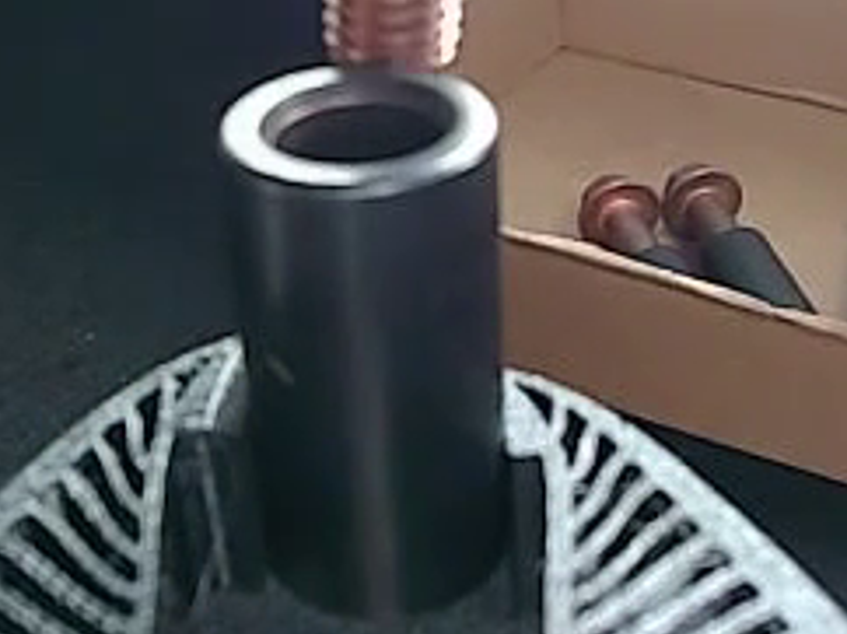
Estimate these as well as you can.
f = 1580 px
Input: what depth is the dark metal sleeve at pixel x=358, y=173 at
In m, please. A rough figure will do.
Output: About 0.11 meters
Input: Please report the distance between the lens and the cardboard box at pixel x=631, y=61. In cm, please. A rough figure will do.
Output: About 50 centimeters
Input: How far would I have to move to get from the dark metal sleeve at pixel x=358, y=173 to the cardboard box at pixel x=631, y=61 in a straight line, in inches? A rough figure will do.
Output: About 16 inches
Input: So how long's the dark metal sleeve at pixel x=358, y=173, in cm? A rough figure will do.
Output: About 4 centimeters
